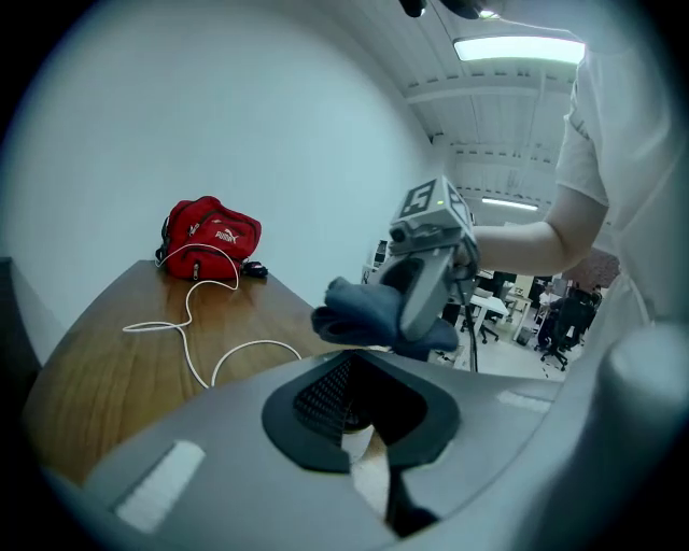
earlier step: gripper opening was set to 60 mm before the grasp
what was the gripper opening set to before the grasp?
it was set to 60 mm

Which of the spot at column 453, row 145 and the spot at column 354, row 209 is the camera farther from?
It would be the spot at column 453, row 145.

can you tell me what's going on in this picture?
a person in a white top is using a hand-held gripper to hold a folded dark blue cloth near a wooden table with a red backpack and a white cable on it, with an office in the background.

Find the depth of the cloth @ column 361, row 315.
4.1 inches, roughly.

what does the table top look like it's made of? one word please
wood

